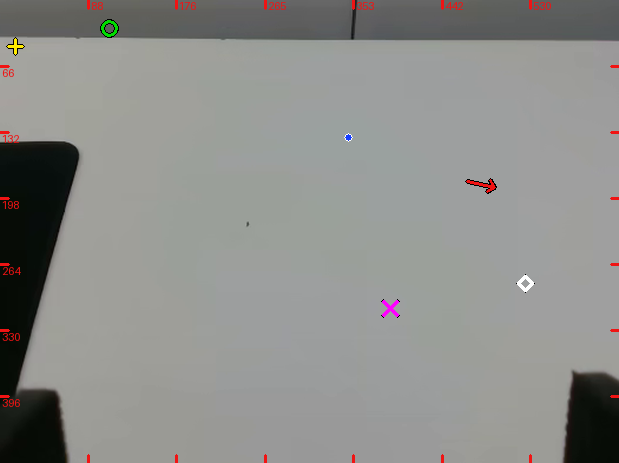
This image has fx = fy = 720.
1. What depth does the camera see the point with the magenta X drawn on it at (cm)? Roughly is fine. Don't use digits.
forty-five centimetres
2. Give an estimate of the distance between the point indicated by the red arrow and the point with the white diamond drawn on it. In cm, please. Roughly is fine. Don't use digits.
nine centimetres
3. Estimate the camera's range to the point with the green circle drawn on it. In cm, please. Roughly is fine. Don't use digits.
sixty-nine centimetres
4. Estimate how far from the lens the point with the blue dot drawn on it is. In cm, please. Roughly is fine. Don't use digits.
fifty-six centimetres
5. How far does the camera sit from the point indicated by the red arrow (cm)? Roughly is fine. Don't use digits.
fifty-three centimetres
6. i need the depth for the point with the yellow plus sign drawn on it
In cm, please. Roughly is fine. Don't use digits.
sixty-three centimetres
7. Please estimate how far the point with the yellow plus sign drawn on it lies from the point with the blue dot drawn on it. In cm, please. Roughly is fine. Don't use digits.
thirty-one centimetres
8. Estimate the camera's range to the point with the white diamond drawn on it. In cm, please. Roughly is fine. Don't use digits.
forty-seven centimetres
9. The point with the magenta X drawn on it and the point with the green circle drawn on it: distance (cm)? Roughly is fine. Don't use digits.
forty-one centimetres
